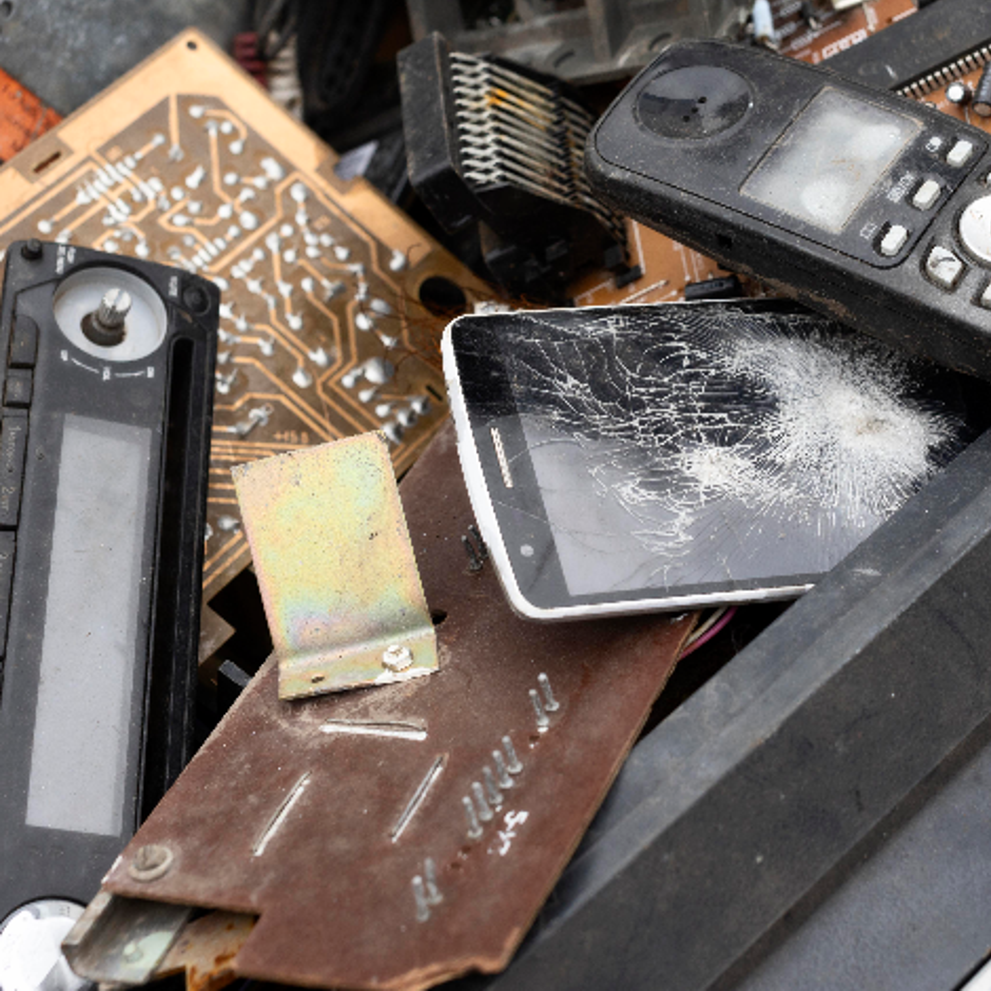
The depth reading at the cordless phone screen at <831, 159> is 476 millimeters.
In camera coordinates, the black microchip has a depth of 538 millimeters.
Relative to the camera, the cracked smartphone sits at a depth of 466 millimeters.
